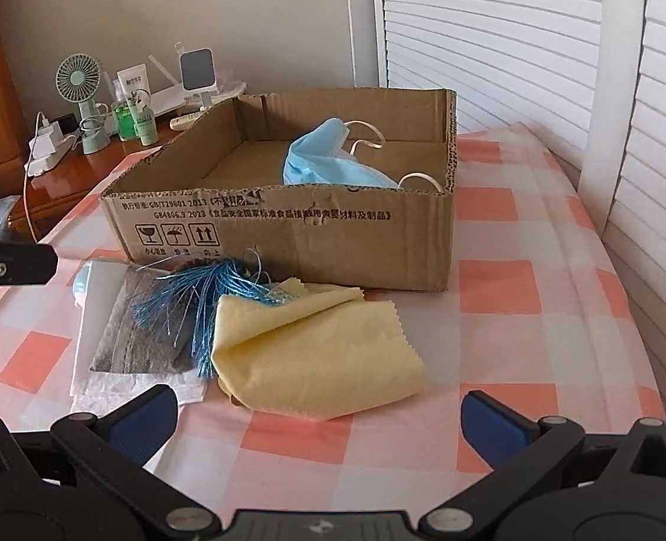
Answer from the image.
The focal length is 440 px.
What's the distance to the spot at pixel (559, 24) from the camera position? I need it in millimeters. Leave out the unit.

399

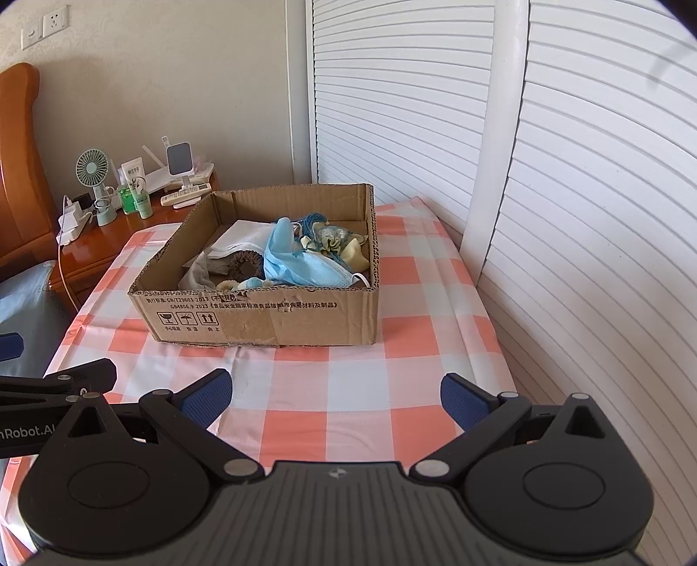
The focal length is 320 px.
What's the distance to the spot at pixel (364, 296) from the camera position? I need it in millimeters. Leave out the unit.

278

